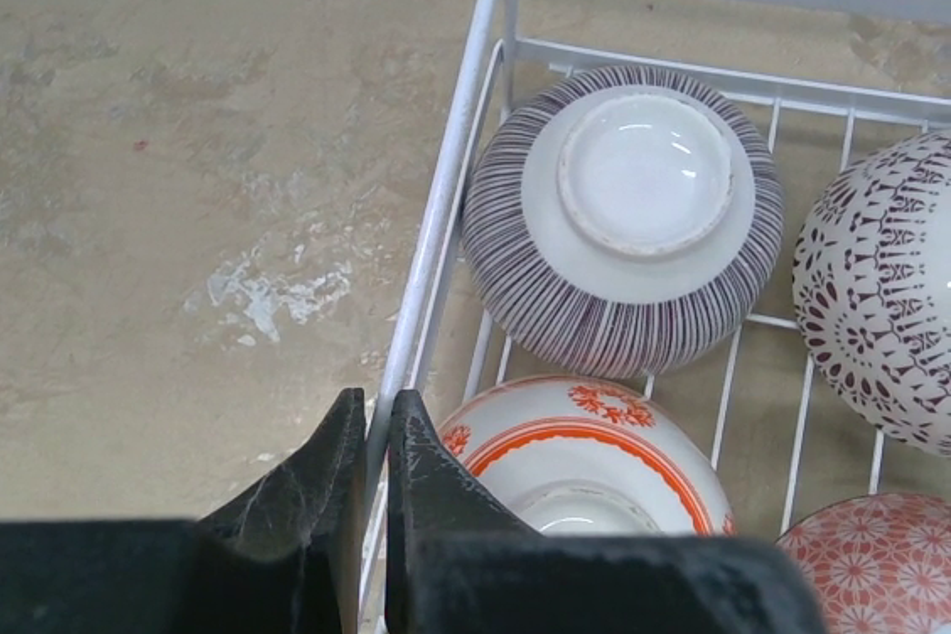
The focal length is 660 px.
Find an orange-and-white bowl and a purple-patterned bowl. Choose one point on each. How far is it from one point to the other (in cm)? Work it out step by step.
Orange-and-white bowl: pixel (582, 456), depth ≈ 19.4 cm
Purple-patterned bowl: pixel (623, 208), depth ≈ 19.1 cm
Difference across the image ≈ 7.4 cm
Depth difference = 19.4 - 19.1 = 0.3 cm
Distance = √(difference across the image² + depth difference²) = √(7.4² + 0.3²) = 7.4 cm
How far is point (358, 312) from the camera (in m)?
0.296
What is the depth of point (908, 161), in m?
0.200
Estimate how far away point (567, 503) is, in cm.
18.4
